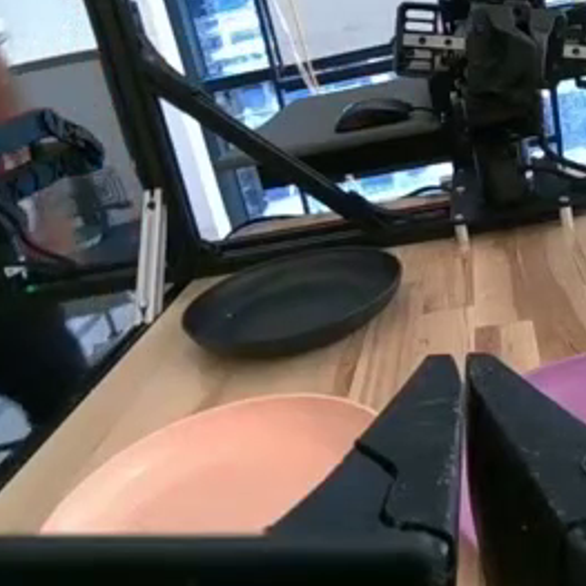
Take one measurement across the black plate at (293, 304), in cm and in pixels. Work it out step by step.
Physical size ≈ 18.9 cm
Edges: (187, 331), (399, 278)
Size in pixels = √((399 − 187)² + (331 − 278)²) = 219 px
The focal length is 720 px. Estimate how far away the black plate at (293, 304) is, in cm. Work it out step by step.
Depth = focal length × physical size / size in pixels = 720 × 18.9 / 219 = 62.1 cm
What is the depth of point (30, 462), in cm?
49.6
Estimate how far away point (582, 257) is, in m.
0.637
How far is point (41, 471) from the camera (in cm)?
48.3
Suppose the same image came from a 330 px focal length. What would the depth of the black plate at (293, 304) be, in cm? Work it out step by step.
Depth = focal length × physical size / size in pixels = 330 × 18.9 / 219 = 28.5 cm
